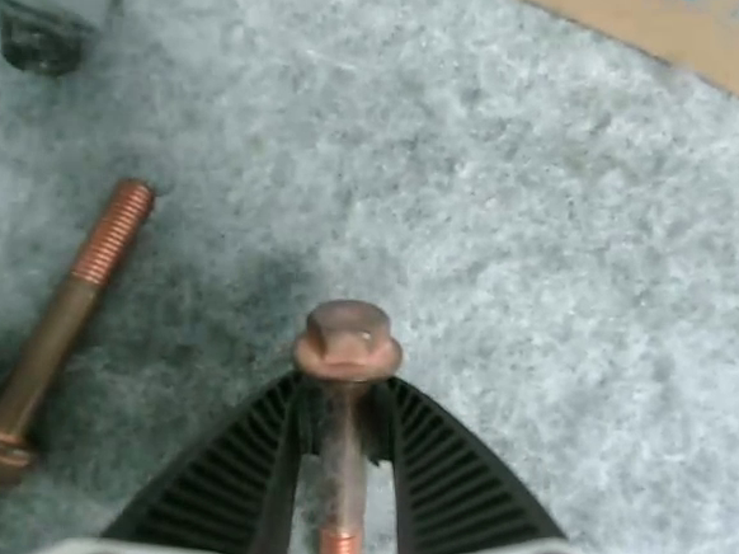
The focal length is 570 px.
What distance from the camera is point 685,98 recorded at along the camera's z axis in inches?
6.45

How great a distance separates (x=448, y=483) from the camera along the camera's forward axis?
9.2cm

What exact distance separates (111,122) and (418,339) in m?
0.10

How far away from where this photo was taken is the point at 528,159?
0.510 ft

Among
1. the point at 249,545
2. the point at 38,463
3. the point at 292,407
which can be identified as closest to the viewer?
the point at 249,545

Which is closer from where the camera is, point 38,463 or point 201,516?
point 201,516

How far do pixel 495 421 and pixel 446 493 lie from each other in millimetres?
53

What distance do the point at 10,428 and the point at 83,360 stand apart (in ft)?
0.07

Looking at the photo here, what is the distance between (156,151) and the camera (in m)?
0.15

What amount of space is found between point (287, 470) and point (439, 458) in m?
0.03

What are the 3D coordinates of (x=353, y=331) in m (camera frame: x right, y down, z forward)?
(-0.003, 0.010, 0.106)

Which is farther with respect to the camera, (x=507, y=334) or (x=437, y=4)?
(x=437, y=4)

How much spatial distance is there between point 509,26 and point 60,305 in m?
0.14

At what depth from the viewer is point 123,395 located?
13.6cm

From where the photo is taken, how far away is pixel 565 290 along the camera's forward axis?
148 mm

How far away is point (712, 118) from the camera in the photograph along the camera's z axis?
0.16m

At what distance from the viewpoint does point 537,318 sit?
0.15 metres

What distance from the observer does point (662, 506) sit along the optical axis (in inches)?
5.44

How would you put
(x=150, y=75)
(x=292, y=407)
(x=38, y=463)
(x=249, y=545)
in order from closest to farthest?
(x=249, y=545) → (x=292, y=407) → (x=38, y=463) → (x=150, y=75)

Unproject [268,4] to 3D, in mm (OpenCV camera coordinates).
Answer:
(-28, -76, 160)

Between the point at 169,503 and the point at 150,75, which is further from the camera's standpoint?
the point at 150,75

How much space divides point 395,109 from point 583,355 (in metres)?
0.08

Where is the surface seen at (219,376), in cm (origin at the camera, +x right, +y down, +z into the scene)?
(-3.6, 2.4, 13.8)
